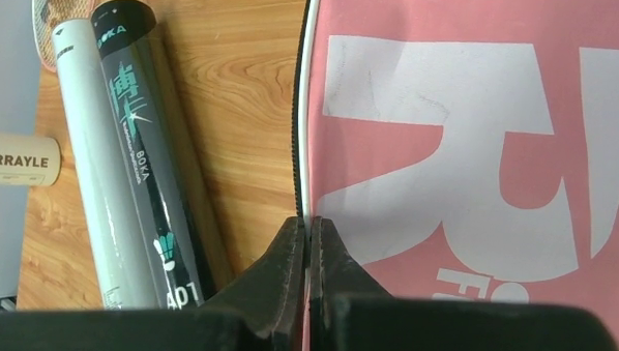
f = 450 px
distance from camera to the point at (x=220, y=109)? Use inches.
16.5 in.
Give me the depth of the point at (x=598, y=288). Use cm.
17.2 cm.
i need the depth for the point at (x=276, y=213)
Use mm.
370 mm.
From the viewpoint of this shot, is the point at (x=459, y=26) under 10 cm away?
No.
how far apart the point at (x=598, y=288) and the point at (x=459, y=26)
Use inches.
4.5 in.
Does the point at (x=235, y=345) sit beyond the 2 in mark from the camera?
No.
